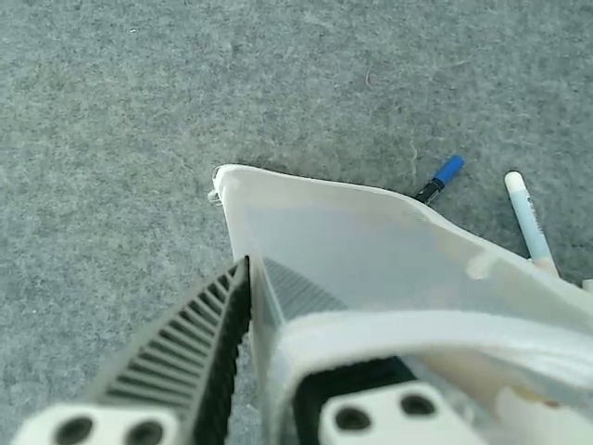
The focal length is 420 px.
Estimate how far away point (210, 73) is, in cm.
29.8
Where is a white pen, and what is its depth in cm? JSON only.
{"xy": [520, 197], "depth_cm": 28.5}
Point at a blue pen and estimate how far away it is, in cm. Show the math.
Pixel: (447, 171)
Endpoints: (421, 201), (461, 157)
Size in pixels = sqrt((461 - 421)^2 + (201 - 157)^2) = 59 px
Real size: about 4.2 cm
Distance = focal length * real size / size in pixels = 420 * 4.2 / 59 = 29.9 cm
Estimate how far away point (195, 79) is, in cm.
29.7
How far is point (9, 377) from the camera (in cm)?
25.8
